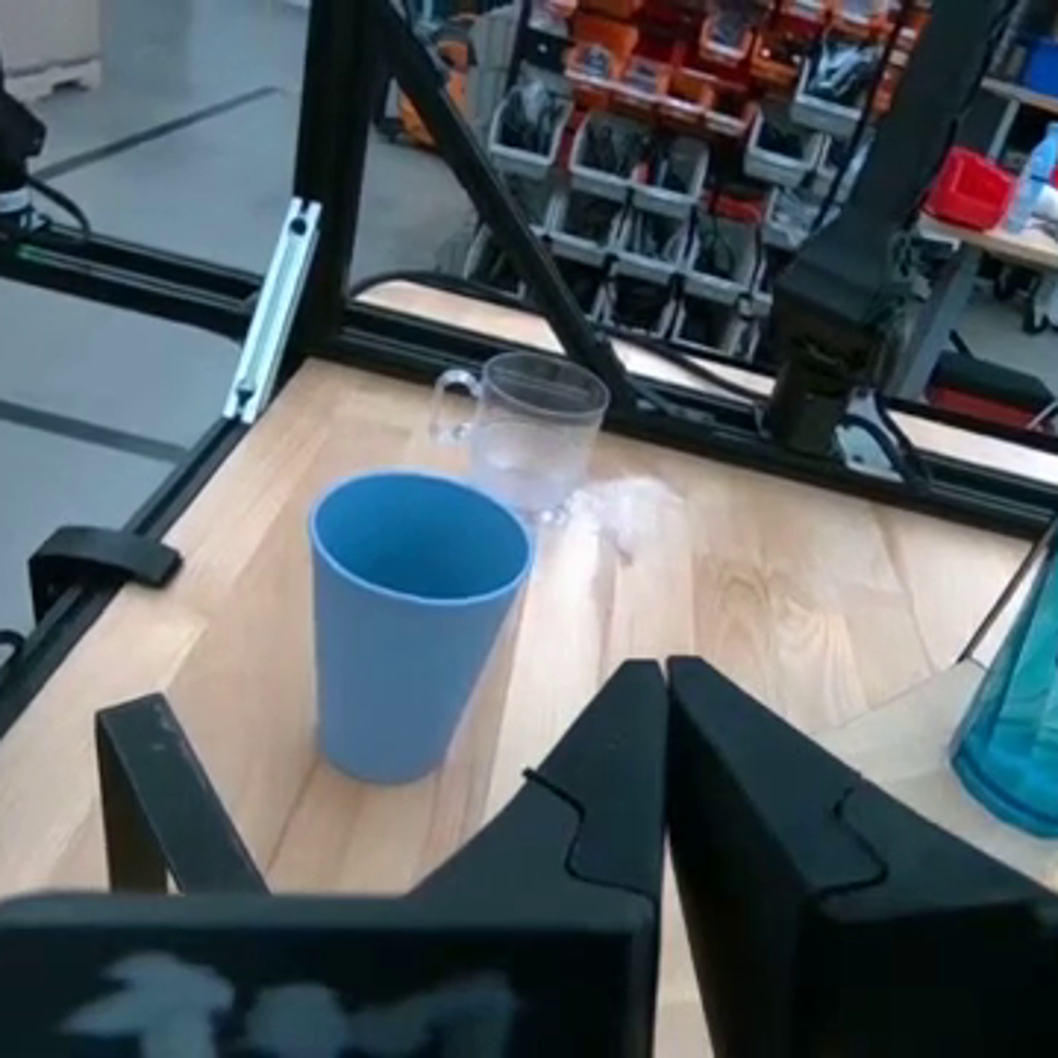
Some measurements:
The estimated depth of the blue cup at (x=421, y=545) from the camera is 38.6 cm.
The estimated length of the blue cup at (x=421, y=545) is 11.9 cm.
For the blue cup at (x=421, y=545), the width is 6.6 cm.
